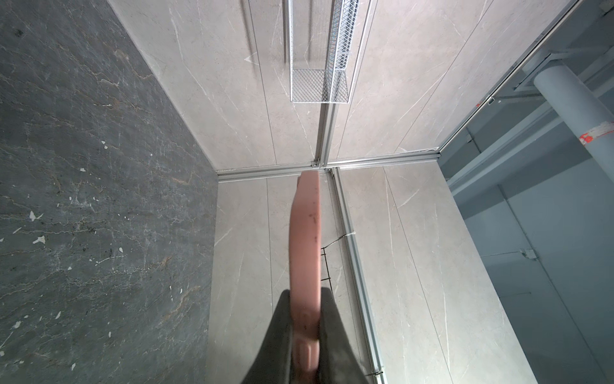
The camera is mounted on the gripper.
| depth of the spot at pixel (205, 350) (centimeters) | 58 |
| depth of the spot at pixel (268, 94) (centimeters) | 58 |
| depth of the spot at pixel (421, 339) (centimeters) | 66 |
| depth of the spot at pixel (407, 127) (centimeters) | 79 |
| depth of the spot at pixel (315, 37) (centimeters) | 48 |
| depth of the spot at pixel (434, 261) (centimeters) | 76 |
